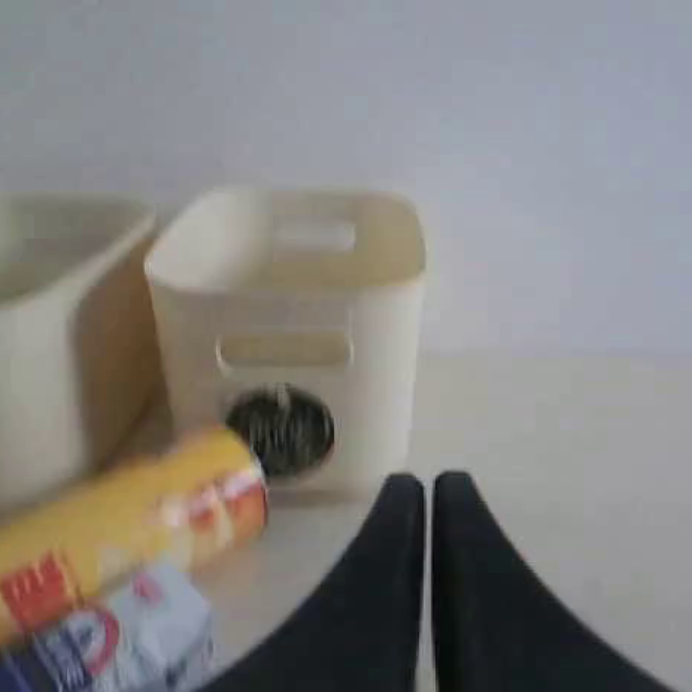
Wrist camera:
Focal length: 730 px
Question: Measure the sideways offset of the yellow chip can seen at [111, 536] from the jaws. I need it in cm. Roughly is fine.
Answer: 16 left

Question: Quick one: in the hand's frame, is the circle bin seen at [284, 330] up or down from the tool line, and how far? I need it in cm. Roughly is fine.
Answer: 8 down

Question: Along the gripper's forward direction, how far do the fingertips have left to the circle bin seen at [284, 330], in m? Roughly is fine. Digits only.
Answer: 0.30

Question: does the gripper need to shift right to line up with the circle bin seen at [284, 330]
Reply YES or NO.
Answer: NO

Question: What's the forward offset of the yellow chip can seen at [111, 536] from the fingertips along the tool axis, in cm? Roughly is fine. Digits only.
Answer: 20

